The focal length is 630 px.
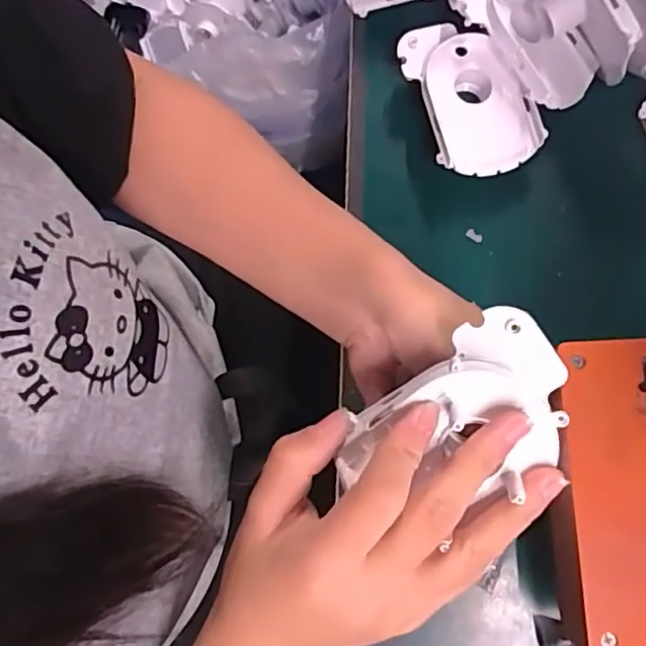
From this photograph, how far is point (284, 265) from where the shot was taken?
1.042 feet

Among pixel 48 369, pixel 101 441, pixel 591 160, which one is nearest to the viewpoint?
pixel 48 369

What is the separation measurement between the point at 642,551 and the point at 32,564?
10.33 inches

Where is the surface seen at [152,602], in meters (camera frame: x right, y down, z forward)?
(-0.074, 0.126, 0.288)

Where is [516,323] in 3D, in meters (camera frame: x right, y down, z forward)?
(0.077, 0.000, 0.238)

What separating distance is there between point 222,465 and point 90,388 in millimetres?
123

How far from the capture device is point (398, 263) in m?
0.29

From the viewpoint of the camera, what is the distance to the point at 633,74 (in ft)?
1.28

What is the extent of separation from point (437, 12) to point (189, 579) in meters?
0.37

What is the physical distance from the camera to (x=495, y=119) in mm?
381

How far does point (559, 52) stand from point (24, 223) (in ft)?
1.08

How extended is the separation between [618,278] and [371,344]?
194 millimetres

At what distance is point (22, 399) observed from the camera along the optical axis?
0.866 ft

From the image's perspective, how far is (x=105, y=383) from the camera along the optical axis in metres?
0.29

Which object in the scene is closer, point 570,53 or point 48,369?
point 48,369

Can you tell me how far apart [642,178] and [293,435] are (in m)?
0.29

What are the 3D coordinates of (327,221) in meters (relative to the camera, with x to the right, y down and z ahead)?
(0.004, -0.049, 0.305)

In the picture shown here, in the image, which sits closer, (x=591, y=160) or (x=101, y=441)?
(x=101, y=441)

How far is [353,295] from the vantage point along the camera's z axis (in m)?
0.29

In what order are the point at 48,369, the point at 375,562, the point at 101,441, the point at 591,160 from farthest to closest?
the point at 591,160, the point at 101,441, the point at 48,369, the point at 375,562

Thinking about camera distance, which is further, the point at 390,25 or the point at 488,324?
the point at 390,25

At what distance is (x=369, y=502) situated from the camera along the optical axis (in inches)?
8.26

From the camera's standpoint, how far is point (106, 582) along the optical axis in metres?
0.26
